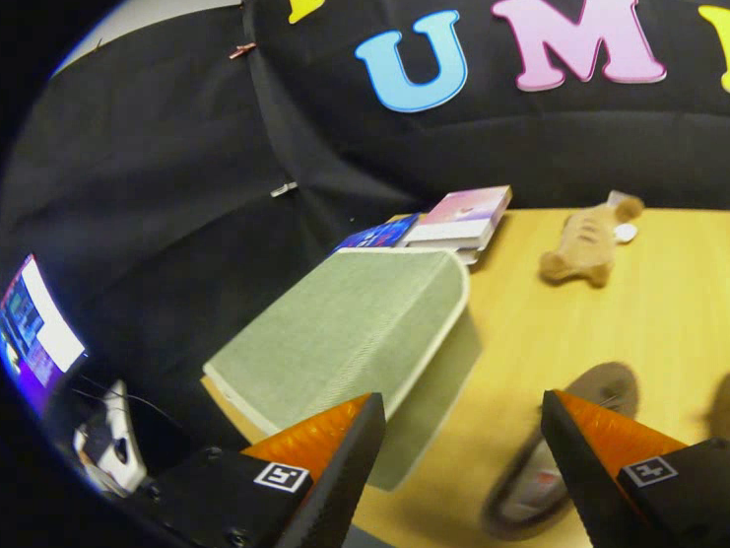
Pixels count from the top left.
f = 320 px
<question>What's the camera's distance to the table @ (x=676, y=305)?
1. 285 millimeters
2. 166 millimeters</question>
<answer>1</answer>
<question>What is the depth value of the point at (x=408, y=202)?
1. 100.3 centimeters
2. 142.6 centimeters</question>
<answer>1</answer>
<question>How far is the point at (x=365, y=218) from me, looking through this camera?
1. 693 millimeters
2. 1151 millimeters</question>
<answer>2</answer>
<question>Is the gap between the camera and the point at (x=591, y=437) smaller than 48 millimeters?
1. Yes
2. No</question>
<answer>2</answer>
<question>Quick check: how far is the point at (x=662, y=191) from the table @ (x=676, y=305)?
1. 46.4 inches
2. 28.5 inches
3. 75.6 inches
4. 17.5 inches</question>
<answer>4</answer>
